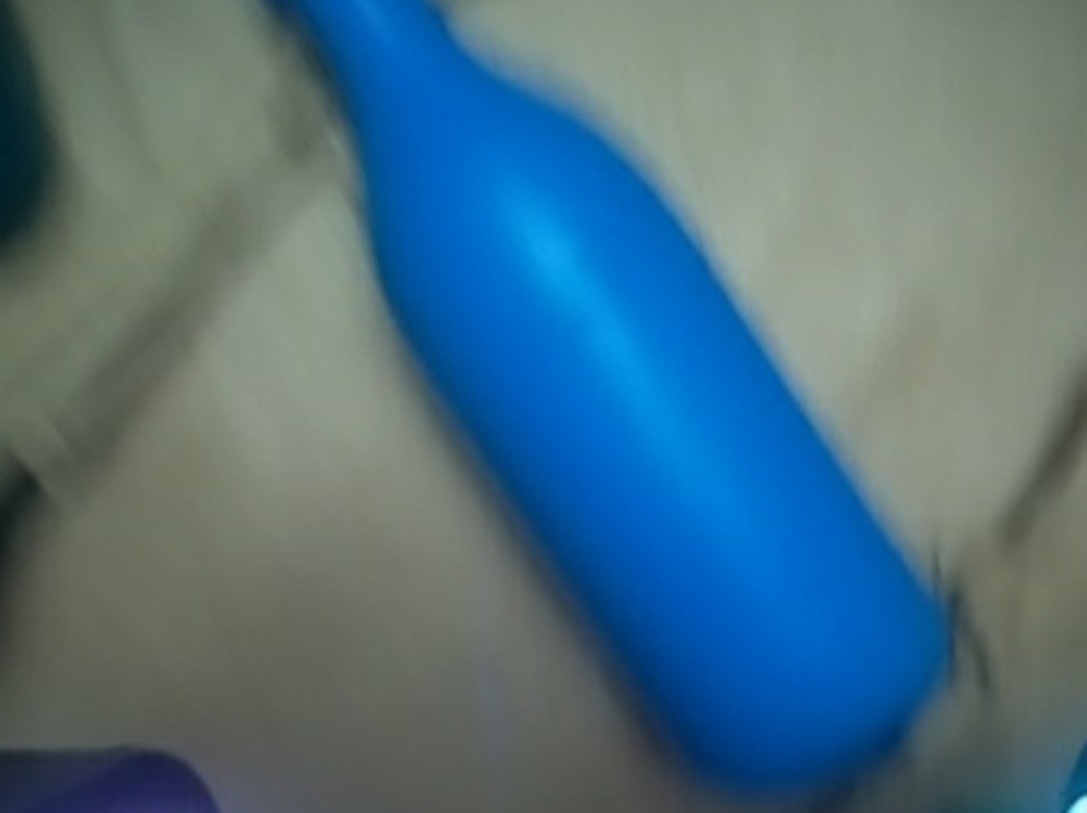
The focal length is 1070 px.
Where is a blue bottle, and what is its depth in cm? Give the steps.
Pixel: (598, 382)
Opposite edges: (440, 400), (687, 236)
Span in pixels = sqrt((687 - 440)^2 + (400 - 236)^2) = 296 px
Physical span: about 3.1 cm
Depth = focal length * physical span / span in pixels = 1070 * 3.1 / 296 = 11.2 cm
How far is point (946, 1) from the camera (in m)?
0.13
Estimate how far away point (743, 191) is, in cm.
13.4
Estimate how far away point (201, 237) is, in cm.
12.8
